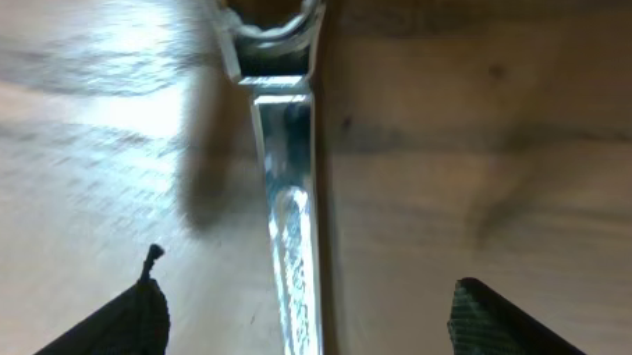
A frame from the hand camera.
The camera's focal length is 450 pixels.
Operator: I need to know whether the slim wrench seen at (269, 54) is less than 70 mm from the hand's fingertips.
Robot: Yes.
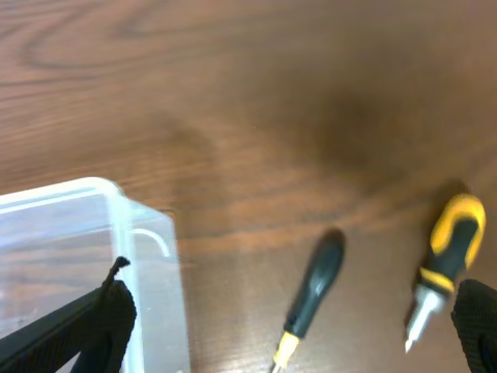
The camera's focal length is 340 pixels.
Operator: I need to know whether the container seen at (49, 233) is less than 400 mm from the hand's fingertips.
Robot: Yes.
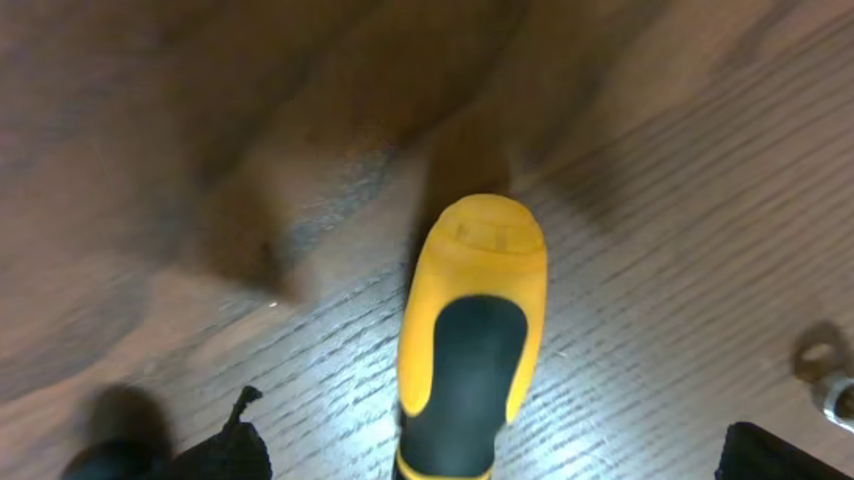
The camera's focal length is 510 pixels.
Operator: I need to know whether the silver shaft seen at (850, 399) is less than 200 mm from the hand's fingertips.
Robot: Yes.
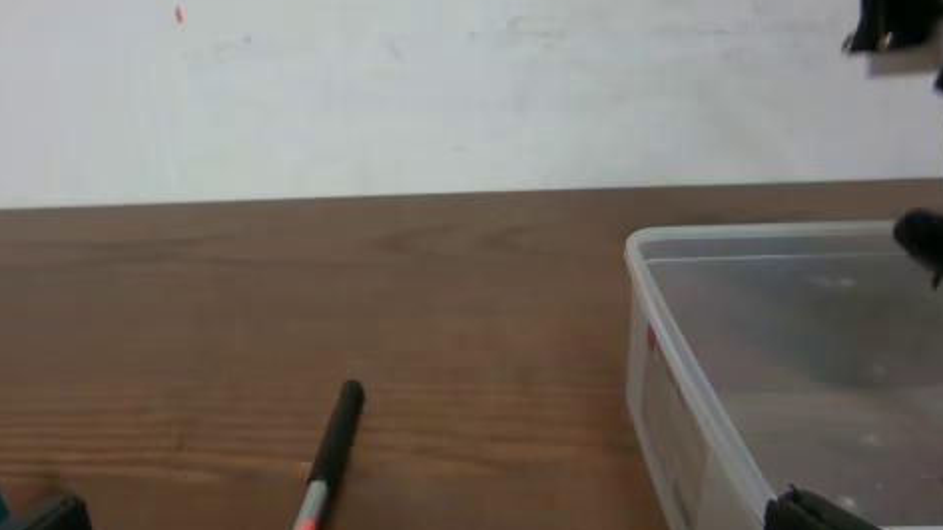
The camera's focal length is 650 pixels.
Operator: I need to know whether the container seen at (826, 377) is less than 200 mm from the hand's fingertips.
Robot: No.
